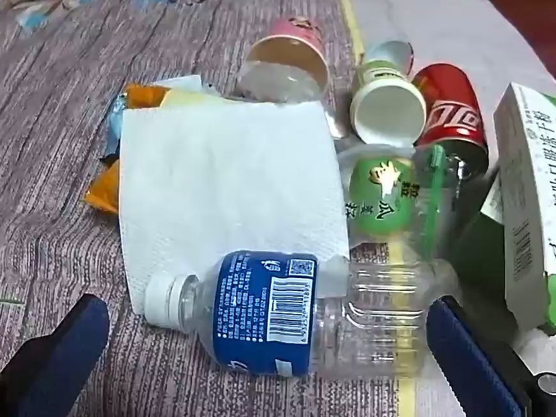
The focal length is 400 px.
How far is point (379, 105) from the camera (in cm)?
26.3
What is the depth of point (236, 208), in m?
0.230
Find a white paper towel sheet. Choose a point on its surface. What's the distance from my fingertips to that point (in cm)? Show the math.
Where the fingertips would meet: pixel (264, 295), depth ~ 13.1 cm
White paper towel sheet: pixel (213, 181), depth ~ 23.4 cm
Forward = object depth - fingertip depth = 23.4 - 13.1 = 10.3 cm
Right of the fingertips ~ -3.1 cm
Down from the fingertips ~ -4.1 cm
Total distance = sqrt(forward**2 + right**2 + down**2) = sqrt(10.3**2 + (-3.1)**2 + (-4.1)**2) = 11.5 cm
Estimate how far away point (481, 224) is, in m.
0.198
